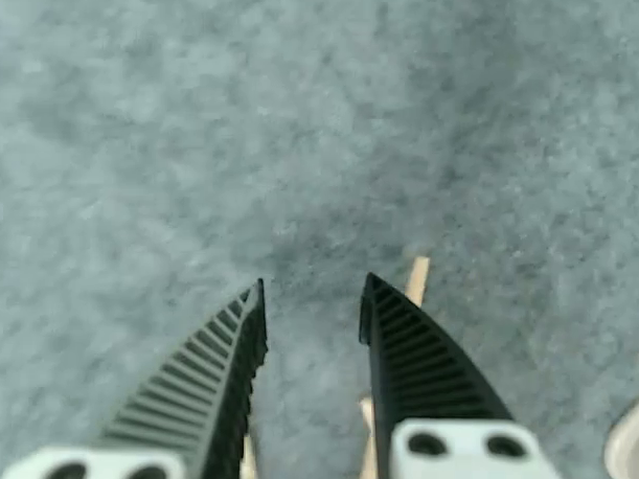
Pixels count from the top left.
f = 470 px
Q: Which lies at a shorter distance from the camera: the basket @ <637, 445> or point <59, 381>? Tell me briefly.
A: Point <59, 381>, by the look of it.
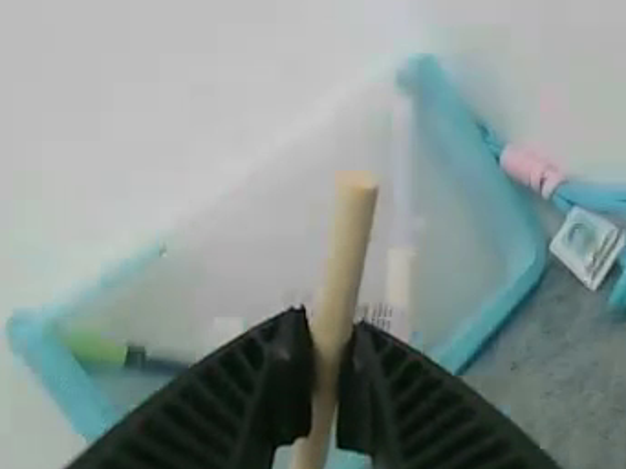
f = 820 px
Q: Which lies at a shorter distance from the camera: point <53, 389> or point <456, 140>? Tell me briefly.
A: Point <53, 389>, by the look of it.
